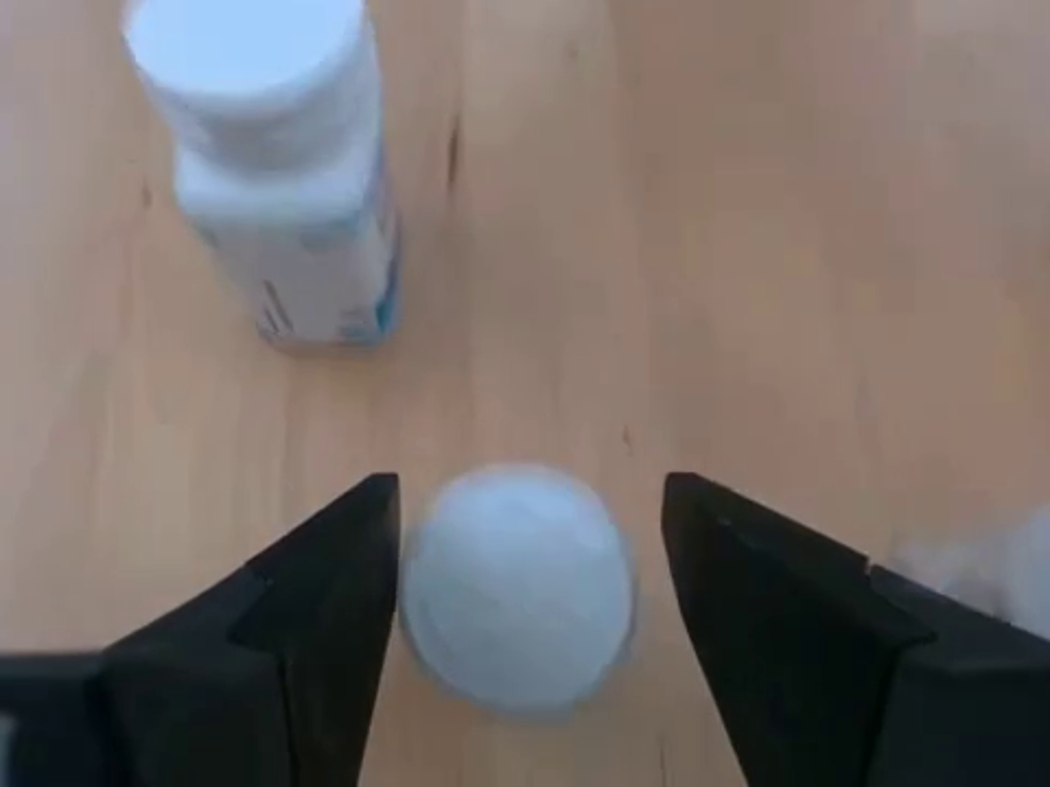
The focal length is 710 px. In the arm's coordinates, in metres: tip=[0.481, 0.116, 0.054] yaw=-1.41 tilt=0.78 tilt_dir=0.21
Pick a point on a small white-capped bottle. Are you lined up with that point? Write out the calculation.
Small white-capped bottle: pixel (515, 589)
Going straight down, the gripper lands at: (532, 514)
Offset right in the image ~ -0.003 m
Offset up in the image ~ -0.013 m
Image right, in the arm's axes = (cos(yaw), sin(yaw)) = (cos(-1.41), sin(-1.41)) = (0.160, -0.987)
Image up, in the arm's axes = (-sin(yaw), cos(yaw)) = (0.987, 0.160)
Move = offset right * image right + offset up * image up = -0.003 * (0.160, -0.987) + (-0.013) * (0.987, 0.160) = (-0.013, 0.001) m
Target = tip + move = (0.481, 0.116) + (-0.013, 0.001) = (0.468, 0.117) m
Distance to move = sqrt((-0.013)**2 + 0.001**2) = 0.013 m
Lined up (within 0.02 m)? 0.013 < 0.02, so yes
